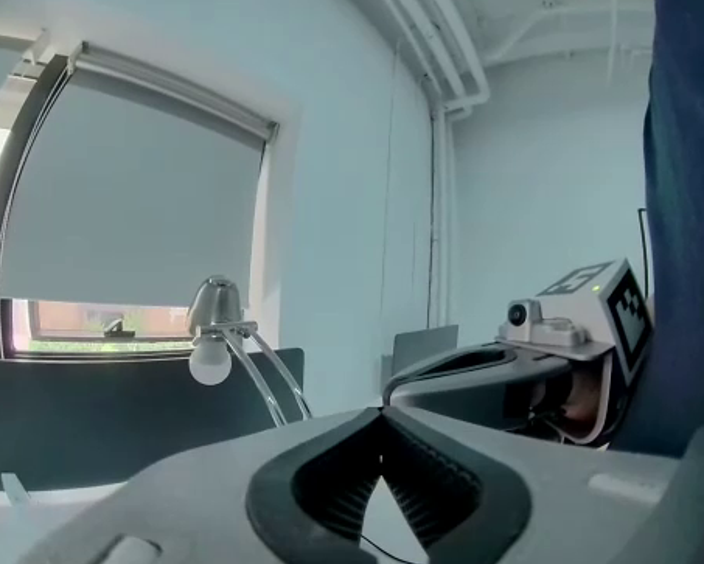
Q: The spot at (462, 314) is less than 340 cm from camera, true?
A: Yes.
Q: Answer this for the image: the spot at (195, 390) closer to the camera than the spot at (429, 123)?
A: Yes.
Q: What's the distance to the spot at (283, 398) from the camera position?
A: 54.6 cm.
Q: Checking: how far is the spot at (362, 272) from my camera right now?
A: 93.6 cm.
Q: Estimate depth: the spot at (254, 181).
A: 79.5 cm.
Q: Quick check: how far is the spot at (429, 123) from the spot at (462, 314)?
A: 146.8 cm.
